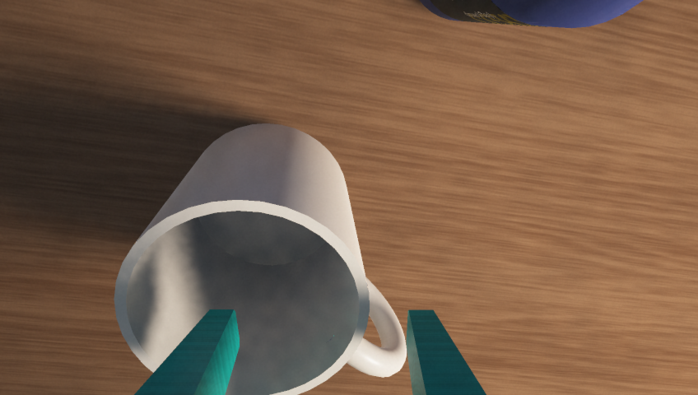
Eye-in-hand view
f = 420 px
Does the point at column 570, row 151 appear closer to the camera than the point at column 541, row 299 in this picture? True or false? true
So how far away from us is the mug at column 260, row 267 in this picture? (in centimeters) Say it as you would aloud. twenty centimetres
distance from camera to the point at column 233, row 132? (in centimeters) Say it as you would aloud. seventeen centimetres
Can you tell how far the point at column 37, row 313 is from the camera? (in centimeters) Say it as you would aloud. twenty centimetres
